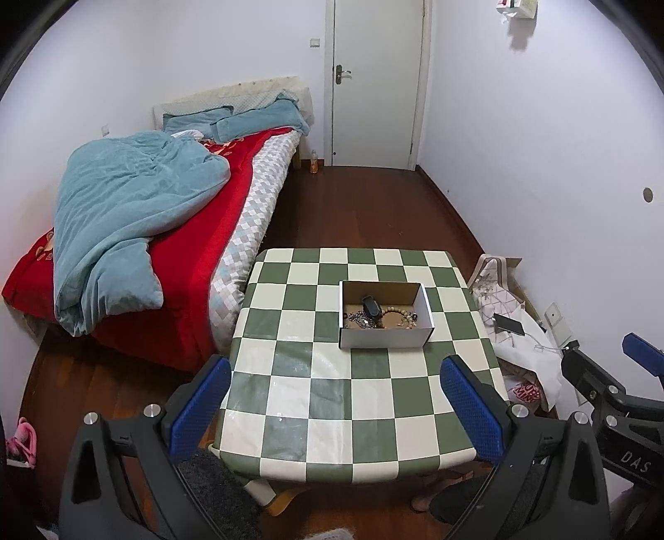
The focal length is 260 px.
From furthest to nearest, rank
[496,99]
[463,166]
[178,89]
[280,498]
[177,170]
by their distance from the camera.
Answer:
1. [178,89]
2. [463,166]
3. [496,99]
4. [177,170]
5. [280,498]

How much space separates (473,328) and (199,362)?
2.439 feet

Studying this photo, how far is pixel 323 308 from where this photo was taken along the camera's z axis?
57.3cm

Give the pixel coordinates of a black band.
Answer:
[368,308]

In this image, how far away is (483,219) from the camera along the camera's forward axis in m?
1.337

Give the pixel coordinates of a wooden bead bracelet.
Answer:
[394,312]

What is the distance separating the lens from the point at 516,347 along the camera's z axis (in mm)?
724

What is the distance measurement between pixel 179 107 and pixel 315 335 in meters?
2.607

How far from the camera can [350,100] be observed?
190.5 cm

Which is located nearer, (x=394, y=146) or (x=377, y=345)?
(x=377, y=345)

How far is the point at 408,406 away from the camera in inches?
16.20

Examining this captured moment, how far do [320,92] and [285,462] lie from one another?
2.506 m

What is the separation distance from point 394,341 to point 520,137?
1.217 m

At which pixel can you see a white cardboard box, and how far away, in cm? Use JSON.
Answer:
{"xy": [383, 337], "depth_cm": 46.9}

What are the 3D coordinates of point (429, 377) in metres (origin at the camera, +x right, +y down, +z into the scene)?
(0.188, 0.189, 0.453)

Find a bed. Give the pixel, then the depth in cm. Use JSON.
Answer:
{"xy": [157, 215], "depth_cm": 61.9}

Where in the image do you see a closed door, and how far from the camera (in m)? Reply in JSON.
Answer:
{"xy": [375, 83], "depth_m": 1.772}

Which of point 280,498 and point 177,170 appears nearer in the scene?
point 280,498

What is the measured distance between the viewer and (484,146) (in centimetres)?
119.5

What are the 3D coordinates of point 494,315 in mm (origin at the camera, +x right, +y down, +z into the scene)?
(625, 130, 850)

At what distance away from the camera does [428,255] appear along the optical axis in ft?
2.355

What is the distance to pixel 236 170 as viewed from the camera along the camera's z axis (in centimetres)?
104.5

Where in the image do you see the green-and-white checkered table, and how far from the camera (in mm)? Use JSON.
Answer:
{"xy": [323, 398], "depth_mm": 425}
